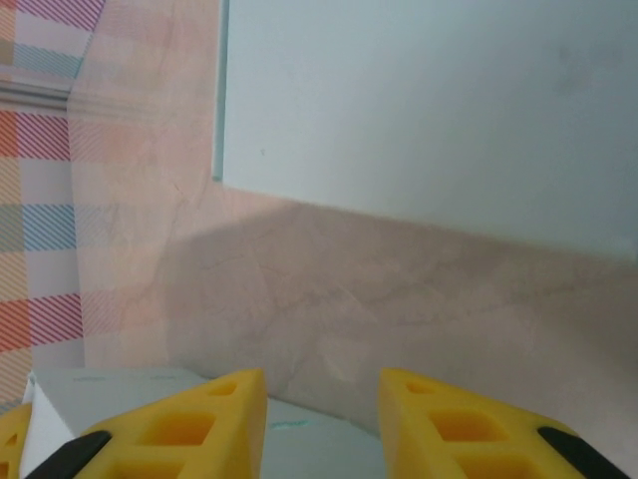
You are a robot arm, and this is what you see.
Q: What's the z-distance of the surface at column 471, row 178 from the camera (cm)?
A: 7.7 cm
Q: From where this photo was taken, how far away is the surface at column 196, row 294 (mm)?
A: 290 mm
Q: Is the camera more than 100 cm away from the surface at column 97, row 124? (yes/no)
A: no
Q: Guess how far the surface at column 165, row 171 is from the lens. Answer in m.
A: 0.327 m
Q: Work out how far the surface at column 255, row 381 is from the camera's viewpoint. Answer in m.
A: 0.083 m
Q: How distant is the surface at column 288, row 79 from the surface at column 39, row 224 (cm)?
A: 79.3 cm
